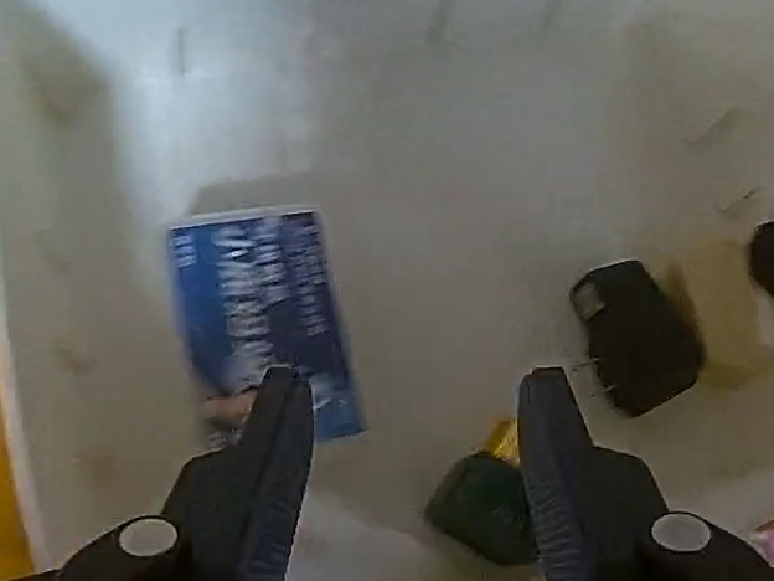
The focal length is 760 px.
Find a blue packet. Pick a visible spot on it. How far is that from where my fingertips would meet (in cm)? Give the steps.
Where the fingertips would meet: pixel (410, 395), depth: about 13.1 cm
Blue packet: pixel (256, 293), depth: about 24.6 cm
Ahead = object depth - fingertip depth = 24.6 - 13.1 = 11.5 cm
Right of the fingertips: about -5.1 cm
Down from the fingertips: about -0.3 cm
Straight-line distance = sqrt(ahead^2 + right^2 + down^2) = sqrt(11.5^2 + (-5.1)^2 + (-0.3)^2) = 12.6 cm
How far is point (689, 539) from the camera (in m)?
0.08
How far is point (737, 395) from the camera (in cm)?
30.3
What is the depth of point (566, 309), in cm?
30.7
